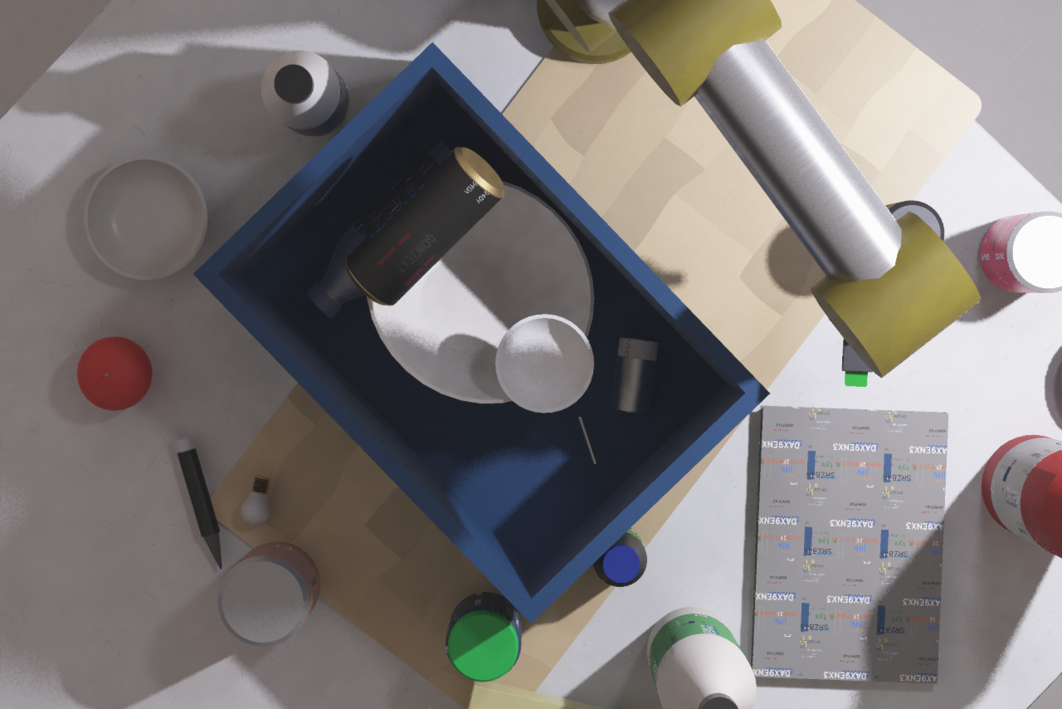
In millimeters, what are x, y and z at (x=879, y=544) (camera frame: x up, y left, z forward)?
(-161, -297, 1937)

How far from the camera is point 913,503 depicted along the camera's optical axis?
1936mm

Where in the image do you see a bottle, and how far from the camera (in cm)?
(622, 561), 184.8 cm

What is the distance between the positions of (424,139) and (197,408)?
301mm

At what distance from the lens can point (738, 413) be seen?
1778mm

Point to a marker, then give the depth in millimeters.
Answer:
(199, 495), 1936 millimeters

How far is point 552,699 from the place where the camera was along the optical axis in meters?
1.938

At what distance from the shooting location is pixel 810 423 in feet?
6.344

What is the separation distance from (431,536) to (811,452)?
333mm

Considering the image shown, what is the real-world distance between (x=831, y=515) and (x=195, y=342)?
1.848 ft

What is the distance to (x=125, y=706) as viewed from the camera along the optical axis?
1959 mm

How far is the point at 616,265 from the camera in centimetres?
187.4

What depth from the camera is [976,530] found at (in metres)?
1.954

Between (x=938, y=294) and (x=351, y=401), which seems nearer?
(x=938, y=294)

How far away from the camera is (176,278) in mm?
1947

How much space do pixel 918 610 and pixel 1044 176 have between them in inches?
40.61

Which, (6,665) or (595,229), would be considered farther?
(6,665)

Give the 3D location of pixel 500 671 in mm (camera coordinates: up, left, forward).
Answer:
(-257, 25, 1845)

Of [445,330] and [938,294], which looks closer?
[938,294]
